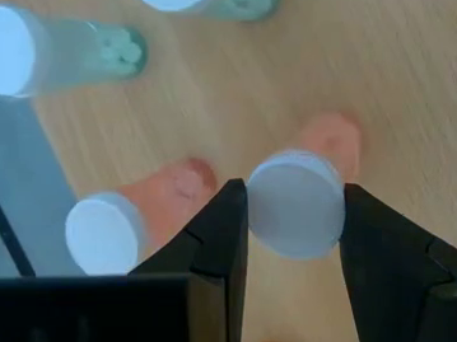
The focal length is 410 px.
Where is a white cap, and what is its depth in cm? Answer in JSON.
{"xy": [294, 186], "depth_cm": 9.7}
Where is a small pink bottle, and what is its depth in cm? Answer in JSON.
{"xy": [125, 221], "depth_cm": 12.1}
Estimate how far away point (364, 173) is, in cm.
15.9
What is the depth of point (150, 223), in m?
0.129
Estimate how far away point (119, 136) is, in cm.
18.7
